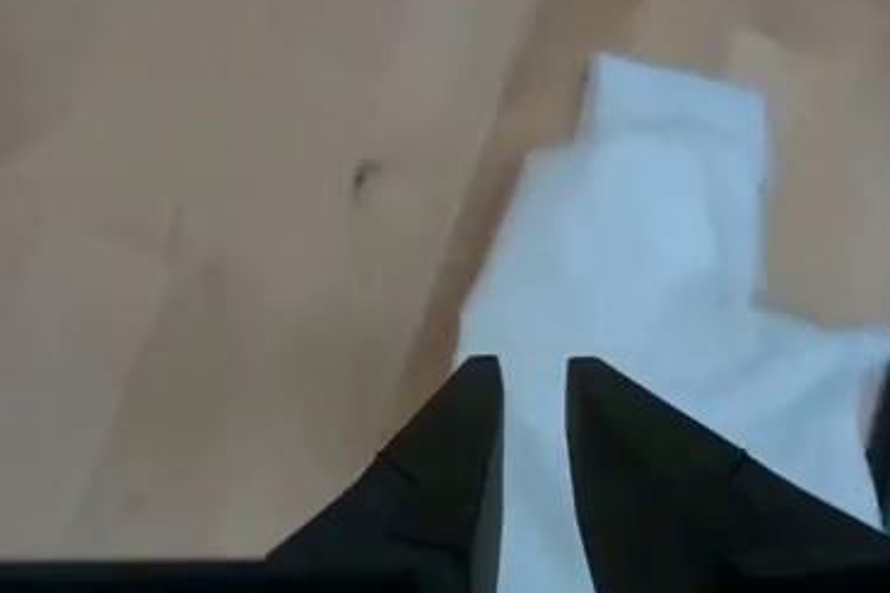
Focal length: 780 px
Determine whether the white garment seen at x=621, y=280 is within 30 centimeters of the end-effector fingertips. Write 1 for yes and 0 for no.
1
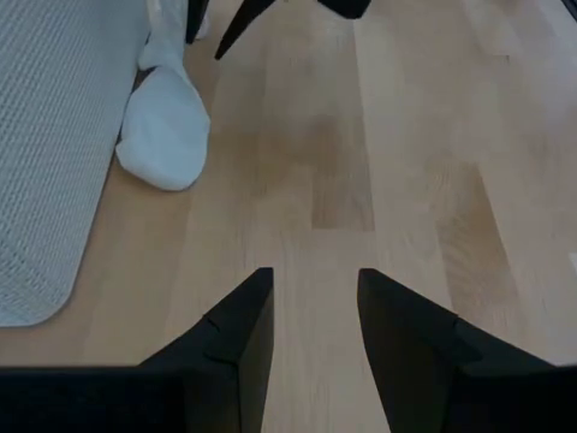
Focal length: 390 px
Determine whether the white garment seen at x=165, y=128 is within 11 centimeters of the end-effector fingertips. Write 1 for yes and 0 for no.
0
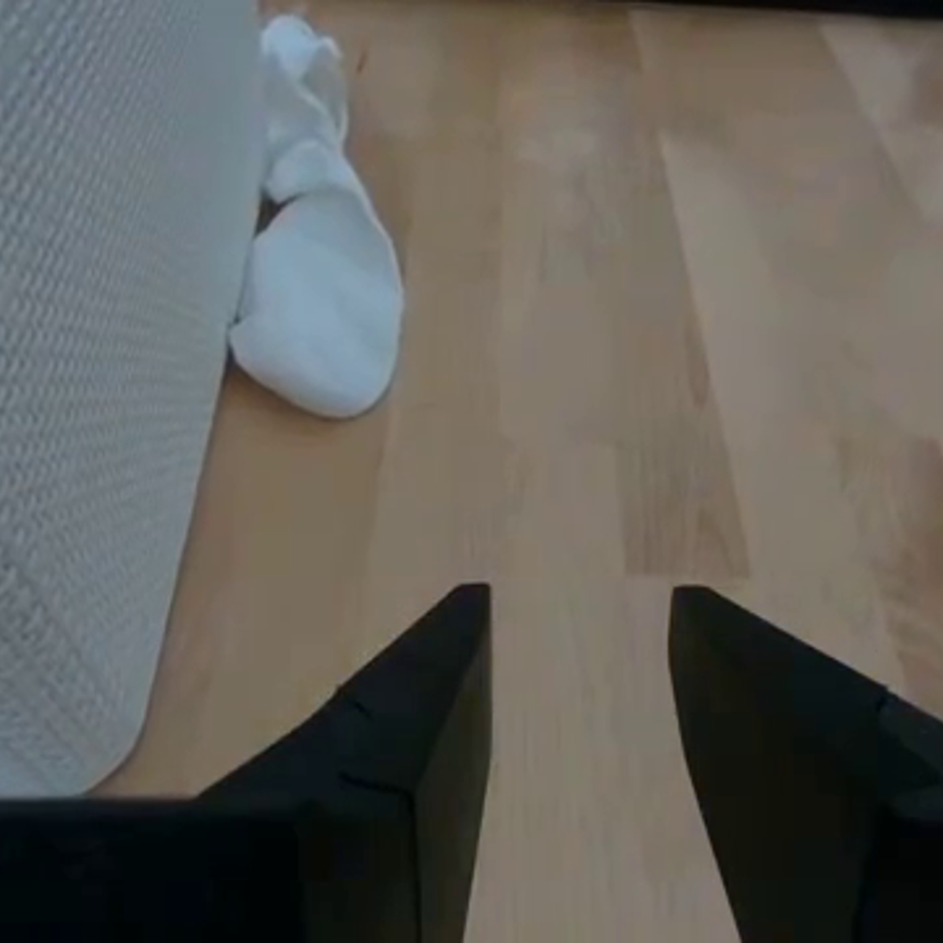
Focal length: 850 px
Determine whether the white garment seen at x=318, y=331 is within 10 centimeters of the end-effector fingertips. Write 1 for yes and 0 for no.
0
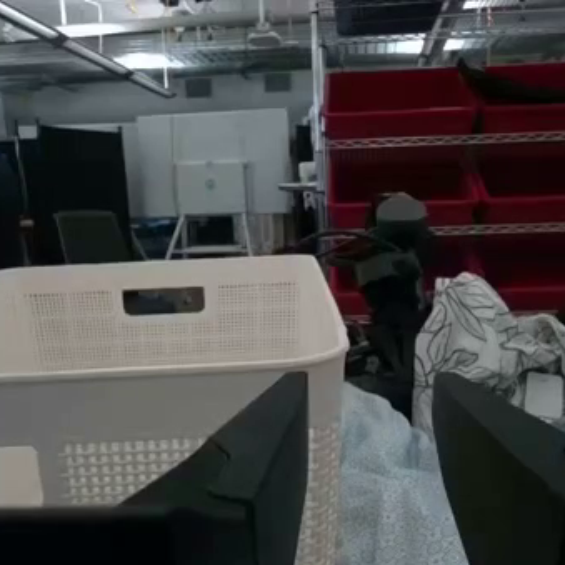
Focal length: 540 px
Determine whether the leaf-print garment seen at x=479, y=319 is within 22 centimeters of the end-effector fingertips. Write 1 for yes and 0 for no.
0
